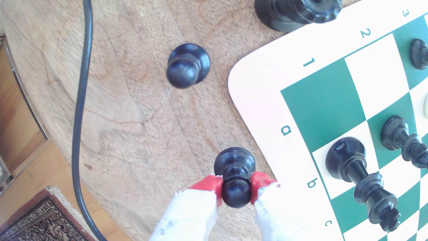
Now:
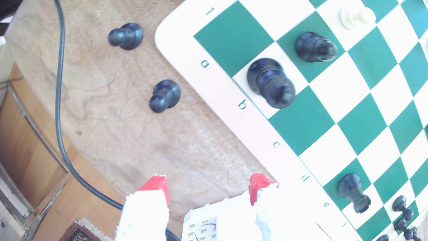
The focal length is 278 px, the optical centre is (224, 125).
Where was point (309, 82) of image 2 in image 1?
[380, 168]
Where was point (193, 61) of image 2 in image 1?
[273, 124]
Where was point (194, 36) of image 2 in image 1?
[282, 91]
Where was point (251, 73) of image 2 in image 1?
[336, 154]
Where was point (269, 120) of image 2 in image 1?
[331, 200]
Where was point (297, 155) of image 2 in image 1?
[342, 232]
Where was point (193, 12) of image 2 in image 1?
[291, 57]
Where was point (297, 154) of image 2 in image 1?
[342, 232]
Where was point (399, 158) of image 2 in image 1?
[414, 233]
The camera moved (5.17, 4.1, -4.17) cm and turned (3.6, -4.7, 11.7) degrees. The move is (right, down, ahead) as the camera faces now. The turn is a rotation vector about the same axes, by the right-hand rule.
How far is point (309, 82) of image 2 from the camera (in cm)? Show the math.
In image 1: (380, 168)
Lens distortion: too large to triangulate
Depth ≈ 17.0 cm
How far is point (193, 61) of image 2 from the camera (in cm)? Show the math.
In image 1: (273, 124)
Lens distortion: small
Without the rotation = (273, 124) rotated by (-3.6, 4.7, -11.7) degrees = (297, 129)
Parallax in x = 297 - 193 = 104 px
Pixels from centre = 297 - 224 = 73 px
Depth = (focal length * move right - pixels from centre * move ahead) / parallax = (278 * 5.17 - 73 * (-4.17)) / 104 = (1437.26 - (-304.41)) / 104 = 1741.67 / 104 = 16.7 cm
